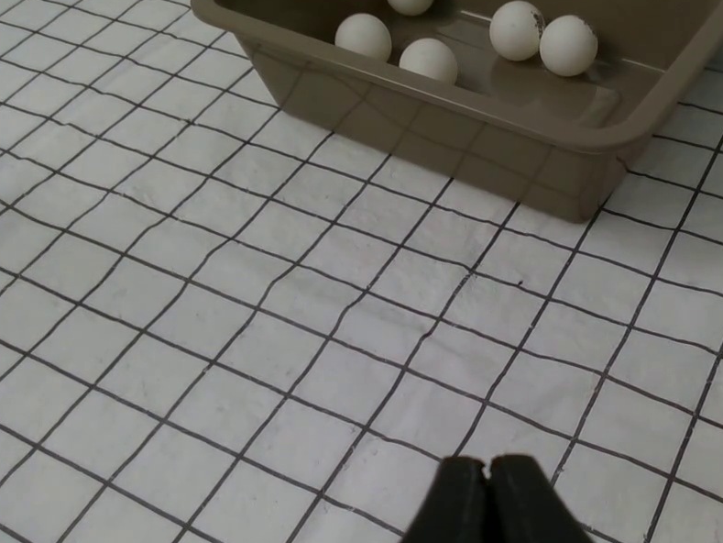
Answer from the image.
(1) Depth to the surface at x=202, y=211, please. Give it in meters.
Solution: It's about 0.552 m away.
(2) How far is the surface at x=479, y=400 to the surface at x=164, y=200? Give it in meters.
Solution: The distance is about 0.261 m.
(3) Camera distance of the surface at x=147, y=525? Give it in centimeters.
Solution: Maybe 40.6 cm.
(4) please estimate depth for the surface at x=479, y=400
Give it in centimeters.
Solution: Roughly 42.3 cm from the viewpoint.
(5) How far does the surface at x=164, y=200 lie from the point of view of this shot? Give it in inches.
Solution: Close to 22.3 in.
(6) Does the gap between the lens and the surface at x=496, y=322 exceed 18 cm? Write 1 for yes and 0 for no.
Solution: 1
